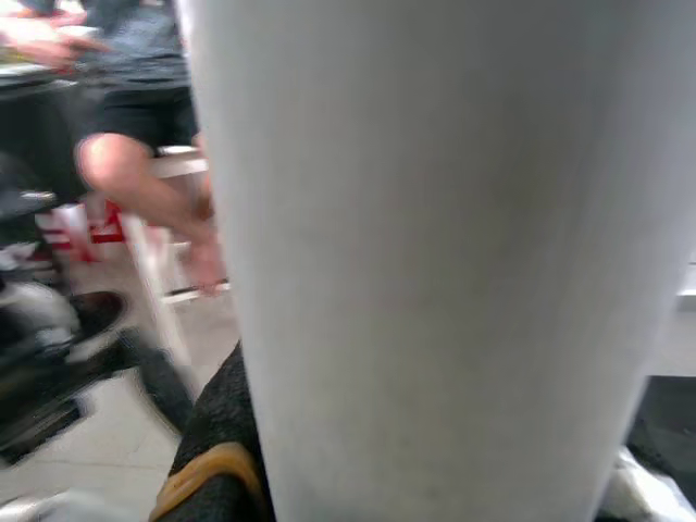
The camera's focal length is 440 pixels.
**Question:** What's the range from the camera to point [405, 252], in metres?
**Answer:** About 0.046 m

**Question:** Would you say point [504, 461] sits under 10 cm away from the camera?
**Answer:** Yes

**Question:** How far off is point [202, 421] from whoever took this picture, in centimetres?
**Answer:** About 6.5 cm

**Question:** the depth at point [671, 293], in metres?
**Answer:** About 0.056 m

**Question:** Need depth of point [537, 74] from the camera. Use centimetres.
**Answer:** About 4.0 cm

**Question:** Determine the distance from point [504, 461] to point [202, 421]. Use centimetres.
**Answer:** About 4.3 cm

